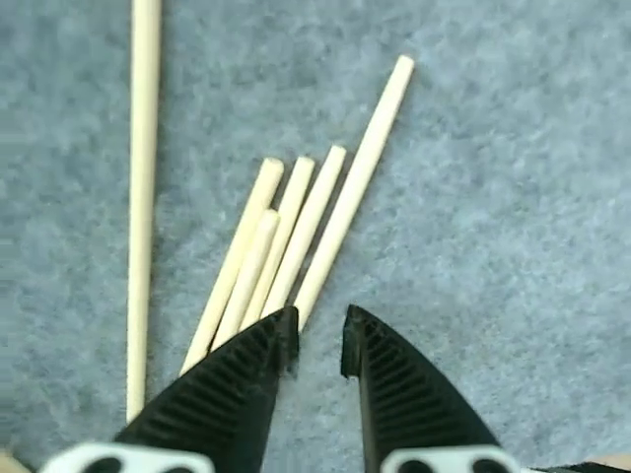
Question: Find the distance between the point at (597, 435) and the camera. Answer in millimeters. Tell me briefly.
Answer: From the viewpoint of this photo, the point at (597, 435) is 172 millimeters away.

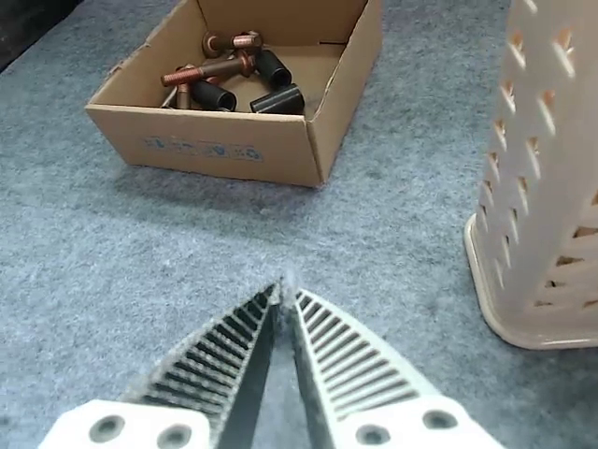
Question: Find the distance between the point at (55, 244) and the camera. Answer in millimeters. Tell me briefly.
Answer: From the viewpoint of this photo, the point at (55, 244) is 268 millimeters away.

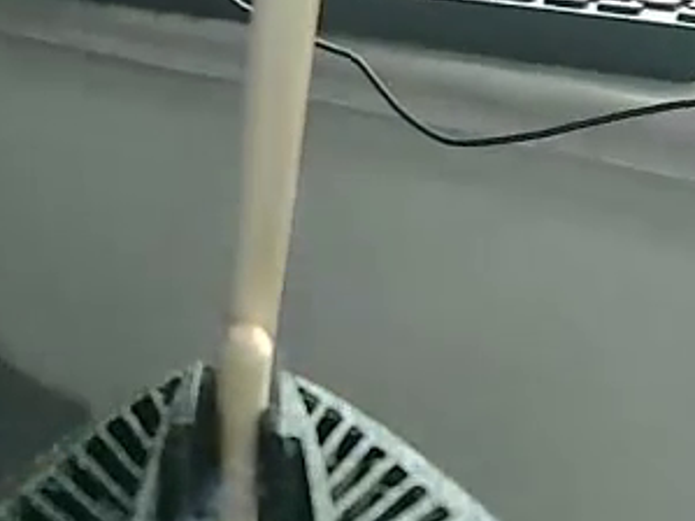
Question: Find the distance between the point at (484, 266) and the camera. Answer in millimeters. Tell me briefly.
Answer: From the viewpoint of this photo, the point at (484, 266) is 461 millimeters away.

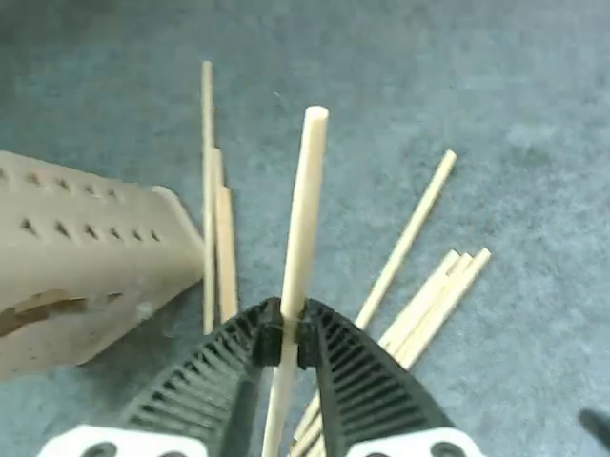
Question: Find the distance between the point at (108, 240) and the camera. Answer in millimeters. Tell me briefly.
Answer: From the viewpoint of this photo, the point at (108, 240) is 211 millimeters away.

